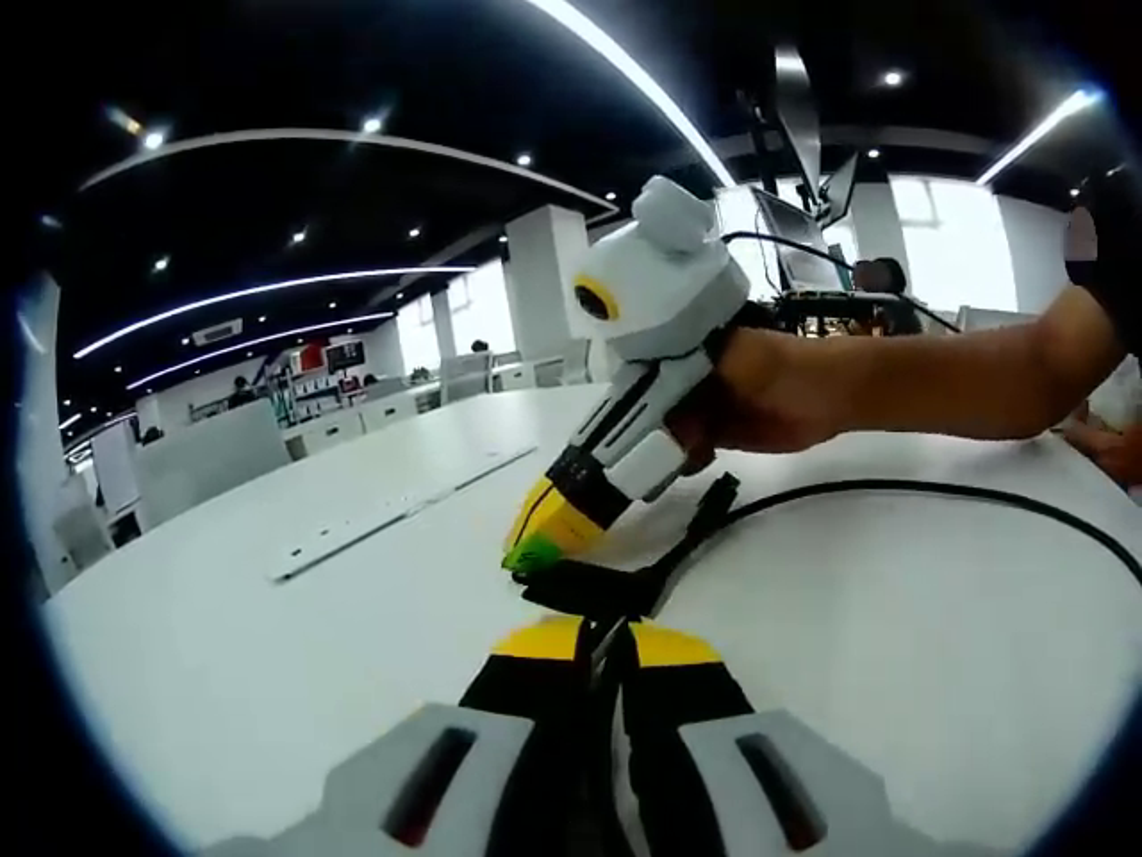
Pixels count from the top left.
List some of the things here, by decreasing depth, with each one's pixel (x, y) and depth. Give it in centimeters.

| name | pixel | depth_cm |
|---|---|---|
| computer monitor | [348, 354] | 419.9 |
| gray office chair | [575, 363] | 365.6 |
| gray office chair | [382, 388] | 357.3 |
| white cabinet | [521, 375] | 309.0 |
| gray office chair | [463, 377] | 249.2 |
| white cabinet | [316, 436] | 170.5 |
| computer monitor | [839, 190] | 102.5 |
| computer monitor | [802, 270] | 62.6 |

